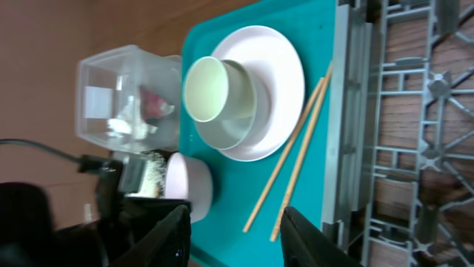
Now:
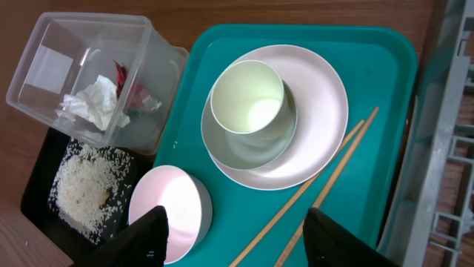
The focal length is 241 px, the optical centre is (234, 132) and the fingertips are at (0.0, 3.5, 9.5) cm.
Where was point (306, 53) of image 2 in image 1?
[260, 29]
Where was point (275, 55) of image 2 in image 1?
[239, 39]
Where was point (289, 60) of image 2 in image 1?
[251, 39]
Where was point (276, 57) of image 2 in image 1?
[241, 40]
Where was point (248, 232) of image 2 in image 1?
[251, 198]
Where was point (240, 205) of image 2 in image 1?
[240, 177]
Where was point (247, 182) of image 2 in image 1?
[242, 157]
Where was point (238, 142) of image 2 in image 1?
[229, 124]
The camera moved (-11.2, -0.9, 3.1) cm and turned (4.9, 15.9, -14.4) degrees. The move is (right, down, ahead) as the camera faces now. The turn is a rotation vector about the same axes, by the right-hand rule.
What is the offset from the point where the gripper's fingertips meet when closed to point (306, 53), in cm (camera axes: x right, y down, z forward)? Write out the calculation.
In image 1: (260, 29)
Lens distortion: small
Without the rotation = (260, 29) rotated by (-4.9, -15.9, 14.4) degrees = (215, 54)
Parallax in x = 215 - 306 = -91 px
Pixels from centre = 215 - 234 = -19 px
Depth = (focal length * move right - pixels from centre * move ahead) / parallax = (241 * (-11.2) - (-19) * 3.1) / (-91) = (-2699.2 - (-58.9)) / (-91) = -2640.3 / (-91) = 29.0 cm
Right of the camera = (x - centre x) * depth / focal length = (306 - 234) * 29.0 / 241 = 8.7 cm
Down from the camera = (y - centre y) * depth / focal length = (53 - 132) * 29.0 / 241 = -9.5 cm
Offset = (right, down, depth) - fingertips = (8.7, -9.5, 29.0) - (0.0, 3.5, 9.5) = (8.7, -13.0, 19.5) cm
Between the fingers? no
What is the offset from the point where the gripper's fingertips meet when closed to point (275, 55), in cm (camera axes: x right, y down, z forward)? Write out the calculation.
In image 1: (239, 39)
Lens distortion: small
Without the rotation = (239, 39) rotated by (-4.9, -15.9, 14.4) degrees = (193, 56)
Parallax in x = 193 - 275 = -82 px
Pixels from centre = 193 - 234 = -41 px
Depth = (focal length * move right - pixels from centre * move ahead) / parallax = (241 * (-11.2) - (-41) * 3.1) / (-82) = (-2699.2 - (-127.1)) / (-82) = -2572.1 / (-82) = 31.4 cm
Right of the camera = (x - centre x) * depth / focal length = (275 - 234) * 31.4 / 241 = 5.3 cm
Down from the camera = (y - centre y) * depth / focal length = (55 - 132) * 31.4 / 241 = -10.0 cm
Offset = (right, down, depth) - fingertips = (5.3, -10.0, 31.4) - (0.0, 3.5, 9.5) = (5.3, -13.5, 21.9) cm
Between the fingers? no
